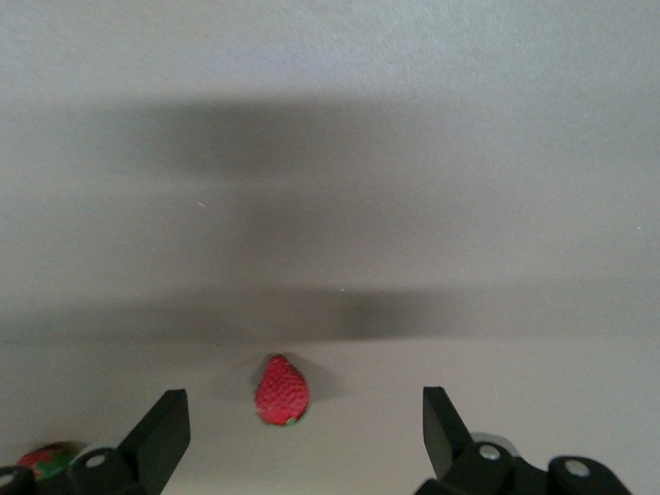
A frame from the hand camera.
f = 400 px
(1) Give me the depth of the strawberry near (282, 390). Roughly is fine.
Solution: About 9 inches from the camera.
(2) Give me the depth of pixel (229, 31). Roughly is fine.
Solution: About 6 inches from the camera.
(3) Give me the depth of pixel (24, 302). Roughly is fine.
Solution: About 9 inches from the camera.
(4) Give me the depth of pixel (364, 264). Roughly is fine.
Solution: About 8 inches from the camera.
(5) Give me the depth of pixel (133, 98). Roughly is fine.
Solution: About 7 inches from the camera.
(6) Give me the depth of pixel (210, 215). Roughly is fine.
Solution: About 8 inches from the camera.
